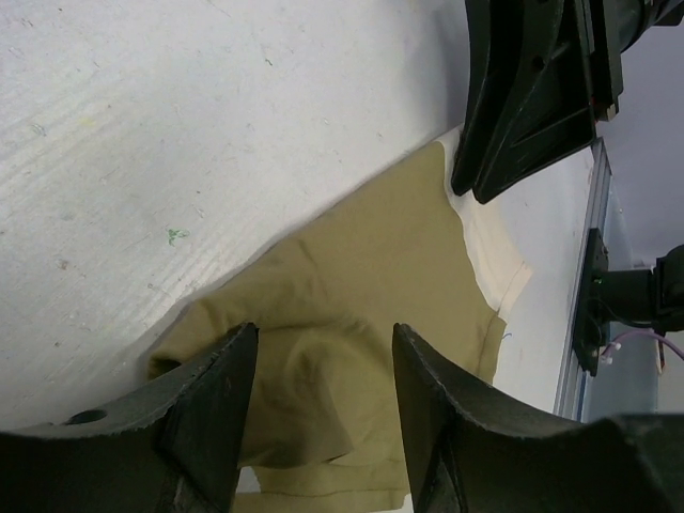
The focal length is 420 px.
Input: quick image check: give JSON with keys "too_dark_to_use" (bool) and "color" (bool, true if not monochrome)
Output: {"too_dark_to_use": false, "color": true}
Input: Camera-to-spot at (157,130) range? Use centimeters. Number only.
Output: 13.5
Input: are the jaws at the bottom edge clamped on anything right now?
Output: No, the two jaws are spread apart over the fabric and not clamped on anything.
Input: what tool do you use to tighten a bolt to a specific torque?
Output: A torque wrench
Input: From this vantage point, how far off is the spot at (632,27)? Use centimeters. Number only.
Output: 24.4
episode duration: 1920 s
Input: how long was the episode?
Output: The episode lasted 1920 s.
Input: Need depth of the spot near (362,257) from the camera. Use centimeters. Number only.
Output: 20.0
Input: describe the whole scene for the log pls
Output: A piece of olive-brown cloth with a pale edge lies rumpled on a scuffed white surface. Two black gripper fingers come in from the bottom, and another black gripper reaches in from the top right at the pale edge. At the far right there's a metal rail with black hardware and a purple cable.
